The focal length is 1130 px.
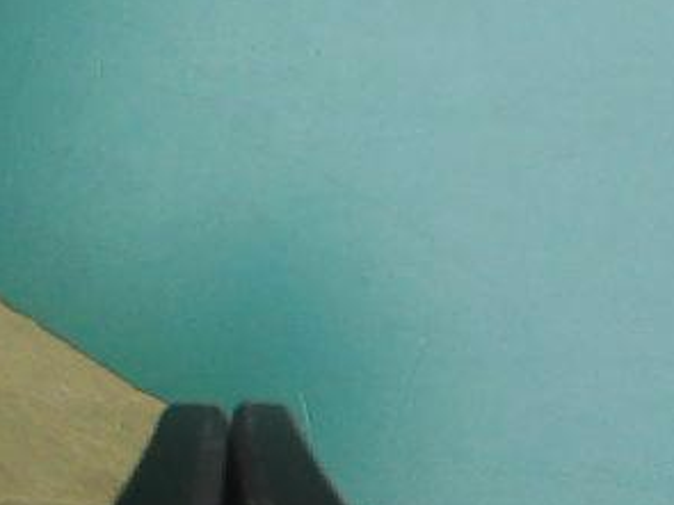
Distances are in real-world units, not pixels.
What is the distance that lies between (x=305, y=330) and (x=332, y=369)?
1.2cm

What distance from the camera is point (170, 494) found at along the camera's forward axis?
9.7cm

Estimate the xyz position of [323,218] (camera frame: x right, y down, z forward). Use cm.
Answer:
(-0.4, -0.9, 29.2)

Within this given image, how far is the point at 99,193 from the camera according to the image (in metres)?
0.288

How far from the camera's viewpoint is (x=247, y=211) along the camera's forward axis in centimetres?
29.1

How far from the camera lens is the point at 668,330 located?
29.7cm

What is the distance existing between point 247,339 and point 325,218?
0.037 metres

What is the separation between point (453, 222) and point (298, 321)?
47 mm

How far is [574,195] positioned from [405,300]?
0.050 metres

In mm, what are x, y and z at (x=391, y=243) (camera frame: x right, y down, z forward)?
(14, -2, 293)

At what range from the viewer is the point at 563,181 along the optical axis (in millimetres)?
295

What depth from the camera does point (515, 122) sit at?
29.4 centimetres

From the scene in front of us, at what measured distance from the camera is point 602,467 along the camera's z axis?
0.973ft

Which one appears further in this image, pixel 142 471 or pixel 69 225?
pixel 69 225

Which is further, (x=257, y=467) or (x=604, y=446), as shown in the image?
(x=604, y=446)

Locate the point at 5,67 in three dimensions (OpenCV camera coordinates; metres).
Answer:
(-0.086, -0.048, 0.286)

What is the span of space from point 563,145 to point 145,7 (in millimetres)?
113

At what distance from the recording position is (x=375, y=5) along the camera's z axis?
0.291m

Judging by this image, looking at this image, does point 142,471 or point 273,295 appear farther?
point 273,295

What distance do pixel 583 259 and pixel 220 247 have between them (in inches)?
3.62

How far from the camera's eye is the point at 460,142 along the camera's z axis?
0.293 m
